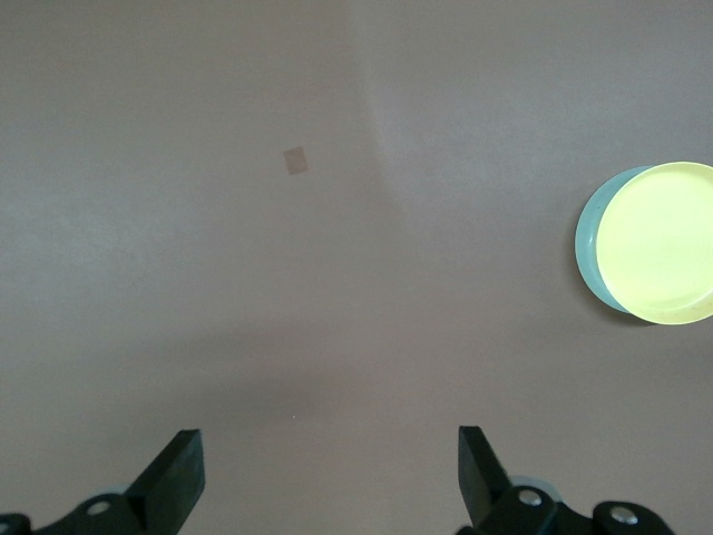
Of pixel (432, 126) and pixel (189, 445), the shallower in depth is pixel (189, 445).
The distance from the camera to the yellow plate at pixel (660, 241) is 51.3 centimetres.
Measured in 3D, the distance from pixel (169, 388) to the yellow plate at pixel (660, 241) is 63.1 centimetres.
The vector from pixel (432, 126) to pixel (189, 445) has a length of 46.3 centimetres.
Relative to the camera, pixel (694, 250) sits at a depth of 51.2 centimetres.
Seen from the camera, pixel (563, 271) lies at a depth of 52.8 centimetres.
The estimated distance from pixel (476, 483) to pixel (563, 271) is 46.3 centimetres.
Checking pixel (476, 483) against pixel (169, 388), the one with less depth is pixel (476, 483).
